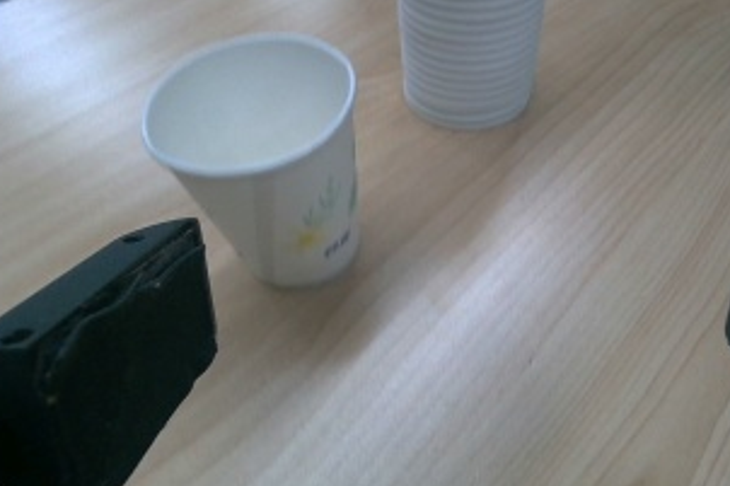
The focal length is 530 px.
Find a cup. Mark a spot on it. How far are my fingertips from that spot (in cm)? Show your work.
Where the fingertips would meet: at (485, 274), depth ≈ 11.2 cm
Cup: at (247, 119), depth ≈ 21.3 cm
Ahead = object depth − fingertip depth = 21.3 − 11.2 = 10.1 cm
Right of the fingertips ≈ -8.7 cm
Down from the fingertips ≈ -5.7 cm
Straight-line distance = √(ahead² + right² + down²) = √(10.1² + (-8.7)² + (-5.7)²) = 14.5 cm
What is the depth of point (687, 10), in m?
0.355
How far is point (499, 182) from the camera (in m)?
0.258
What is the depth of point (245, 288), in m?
0.224
